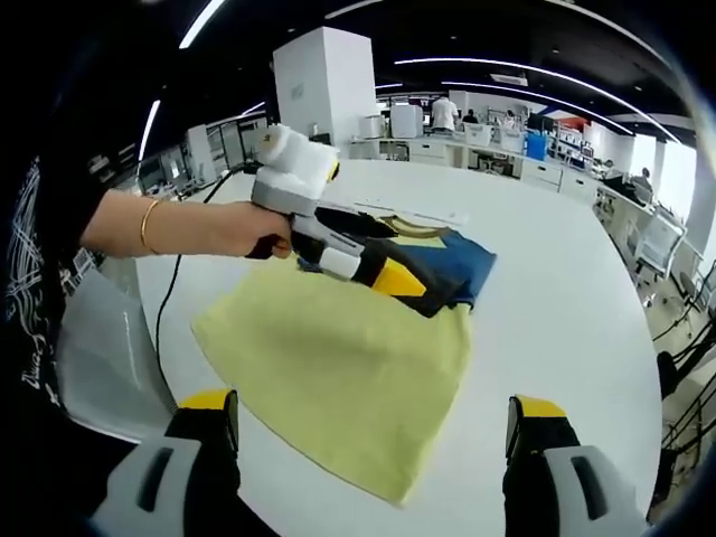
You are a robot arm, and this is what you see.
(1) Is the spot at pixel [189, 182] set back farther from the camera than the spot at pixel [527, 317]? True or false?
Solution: true
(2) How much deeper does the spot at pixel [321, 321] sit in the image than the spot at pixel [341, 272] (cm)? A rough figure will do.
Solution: 10 centimetres
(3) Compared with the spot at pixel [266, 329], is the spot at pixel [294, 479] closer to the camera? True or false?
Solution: true
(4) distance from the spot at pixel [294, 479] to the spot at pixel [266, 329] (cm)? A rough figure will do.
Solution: 19 centimetres
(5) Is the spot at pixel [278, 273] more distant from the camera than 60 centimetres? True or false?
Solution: false
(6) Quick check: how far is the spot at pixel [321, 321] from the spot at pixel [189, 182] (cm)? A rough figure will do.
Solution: 666 centimetres
